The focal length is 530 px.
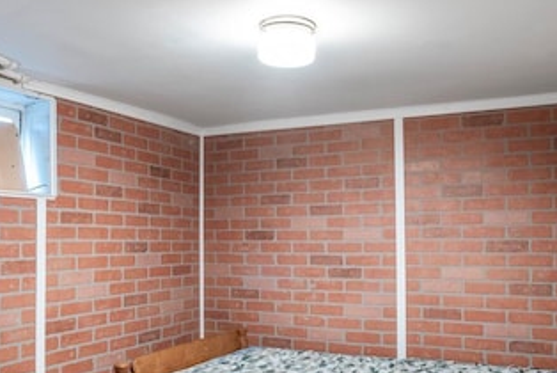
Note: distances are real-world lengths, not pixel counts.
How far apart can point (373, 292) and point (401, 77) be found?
55.0 inches

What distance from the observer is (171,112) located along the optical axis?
141 inches

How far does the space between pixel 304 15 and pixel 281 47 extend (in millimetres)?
137

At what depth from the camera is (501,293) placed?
312 cm

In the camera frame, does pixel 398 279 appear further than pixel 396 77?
Yes

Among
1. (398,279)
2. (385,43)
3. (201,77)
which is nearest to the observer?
(385,43)

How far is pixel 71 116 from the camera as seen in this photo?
3.00 m

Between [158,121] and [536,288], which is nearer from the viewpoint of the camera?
[536,288]

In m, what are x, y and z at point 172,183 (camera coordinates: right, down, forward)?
(-0.74, -0.01, 3.75)

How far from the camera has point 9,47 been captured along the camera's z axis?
7.68 ft

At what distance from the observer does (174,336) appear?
363 centimetres

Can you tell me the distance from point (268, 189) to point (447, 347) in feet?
5.25

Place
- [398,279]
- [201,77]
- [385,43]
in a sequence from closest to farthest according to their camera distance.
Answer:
1. [385,43]
2. [201,77]
3. [398,279]

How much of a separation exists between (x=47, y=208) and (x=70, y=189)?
19 centimetres

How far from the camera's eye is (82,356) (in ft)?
9.56

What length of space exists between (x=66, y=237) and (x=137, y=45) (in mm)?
1180

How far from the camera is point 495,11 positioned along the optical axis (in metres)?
2.00

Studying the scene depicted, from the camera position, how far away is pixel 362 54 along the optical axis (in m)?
2.45

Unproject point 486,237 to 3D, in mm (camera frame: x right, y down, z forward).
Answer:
(1250, 312, 3189)

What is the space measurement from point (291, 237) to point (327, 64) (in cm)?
146

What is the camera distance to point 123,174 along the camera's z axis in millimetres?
3320

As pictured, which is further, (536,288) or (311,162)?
(311,162)

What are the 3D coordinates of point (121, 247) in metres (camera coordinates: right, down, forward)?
(-0.97, 0.38, 3.25)
